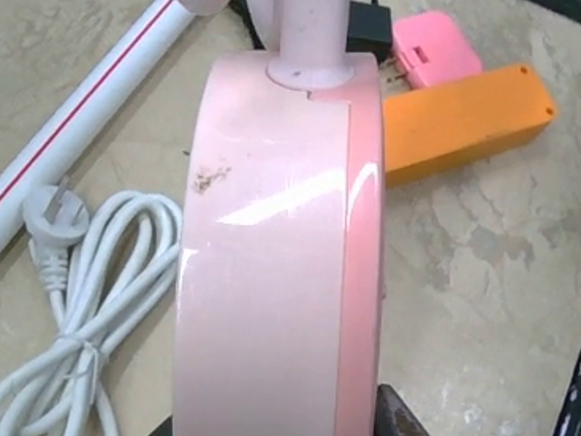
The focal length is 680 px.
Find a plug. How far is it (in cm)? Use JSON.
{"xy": [53, 206], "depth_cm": 35.1}
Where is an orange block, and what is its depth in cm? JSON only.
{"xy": [453, 121], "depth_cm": 44.8}
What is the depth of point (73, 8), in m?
0.441
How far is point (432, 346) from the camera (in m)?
0.418
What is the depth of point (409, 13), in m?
0.518
